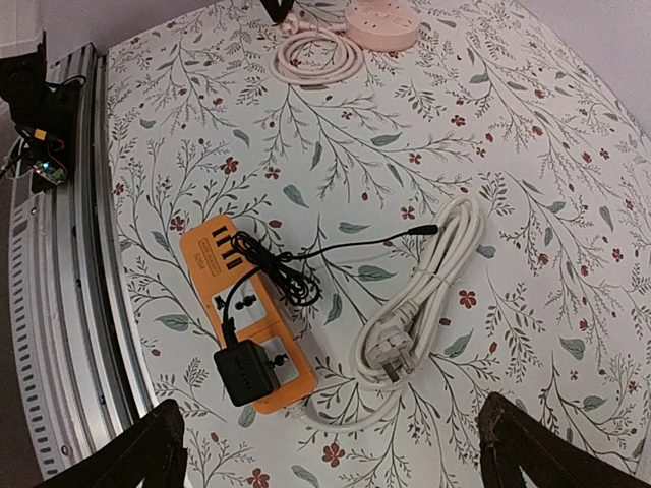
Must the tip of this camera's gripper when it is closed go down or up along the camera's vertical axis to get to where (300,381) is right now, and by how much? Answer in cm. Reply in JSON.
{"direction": "down", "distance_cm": 4.5}

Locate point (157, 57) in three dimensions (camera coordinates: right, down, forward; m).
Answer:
(-0.244, -0.266, 0.410)

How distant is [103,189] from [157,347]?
0.645 feet

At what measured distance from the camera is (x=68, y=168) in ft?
1.104

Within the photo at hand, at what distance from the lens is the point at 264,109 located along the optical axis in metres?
0.359

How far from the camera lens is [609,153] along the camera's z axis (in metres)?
0.338

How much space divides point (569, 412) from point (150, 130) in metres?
0.524

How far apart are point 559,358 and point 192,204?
373 millimetres

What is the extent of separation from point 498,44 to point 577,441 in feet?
1.672

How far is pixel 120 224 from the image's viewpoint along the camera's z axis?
0.311 m

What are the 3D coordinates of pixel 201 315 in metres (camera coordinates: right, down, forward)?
(-0.106, 0.062, 0.277)

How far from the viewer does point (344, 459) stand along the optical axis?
232 millimetres

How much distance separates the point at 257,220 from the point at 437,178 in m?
0.175

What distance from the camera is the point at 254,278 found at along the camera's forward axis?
257 mm

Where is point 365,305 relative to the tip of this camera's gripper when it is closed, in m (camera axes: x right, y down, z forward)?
(0.030, -0.001, 0.185)

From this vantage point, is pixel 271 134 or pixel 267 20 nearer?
pixel 271 134

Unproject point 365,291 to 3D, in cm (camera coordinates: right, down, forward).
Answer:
(3.2, 4.0, 28.3)

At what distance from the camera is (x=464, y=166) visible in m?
0.327

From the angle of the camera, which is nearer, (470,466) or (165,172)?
(470,466)

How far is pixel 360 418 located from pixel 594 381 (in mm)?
226

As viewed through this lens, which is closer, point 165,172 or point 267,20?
point 165,172

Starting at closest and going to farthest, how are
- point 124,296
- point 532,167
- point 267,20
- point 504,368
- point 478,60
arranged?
1. point 504,368
2. point 124,296
3. point 532,167
4. point 478,60
5. point 267,20

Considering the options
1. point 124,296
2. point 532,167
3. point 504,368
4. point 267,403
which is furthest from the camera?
point 532,167

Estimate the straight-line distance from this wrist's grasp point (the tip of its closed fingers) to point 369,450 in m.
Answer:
0.181

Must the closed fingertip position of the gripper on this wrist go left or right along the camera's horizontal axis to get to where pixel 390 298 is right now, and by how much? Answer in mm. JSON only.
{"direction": "right", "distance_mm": 51}

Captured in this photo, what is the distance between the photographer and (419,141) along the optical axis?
339 mm

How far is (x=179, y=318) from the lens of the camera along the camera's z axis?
0.903ft
